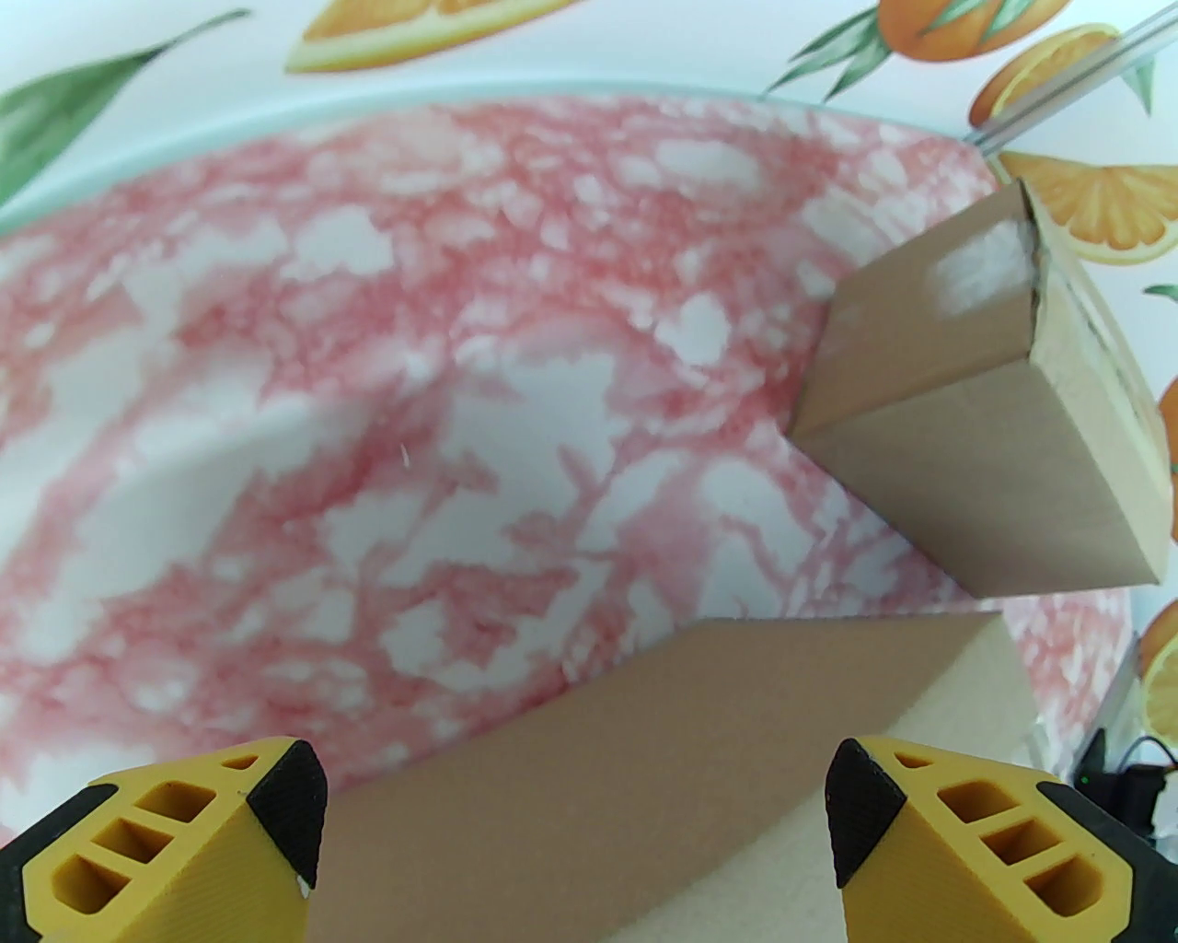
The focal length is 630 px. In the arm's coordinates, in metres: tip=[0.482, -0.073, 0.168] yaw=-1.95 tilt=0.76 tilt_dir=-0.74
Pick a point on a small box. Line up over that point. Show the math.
Small box: at (975, 394)
Spot straight below the gripper: (415, 671)
Offset right in the image ≈ 0.206 m
Offset up in the image ≈ 0.106 m
Image right, in the arm's axes = (cos(yaw), sin(yaw)) = (cos(-1.95), sin(-1.95)) = (-0.370, -0.929)
Image up, in the arm's axes = (-sin(yaw), cos(yaw)) = (0.929, -0.370)
Move = offset right × image right + offset up × image up = 0.206 × (-0.370, -0.929) + 0.106 × (0.929, -0.370) = (0.022, -0.231) m
New position = tip + move = (0.482, -0.073) + (0.022, -0.231) = (0.504, -0.304) m
Length of the move = √(0.022² + (-0.231)²) = 0.232 m
Lined up before moving (within 0.02 m)? 0.232 ≥ 0.02, so no
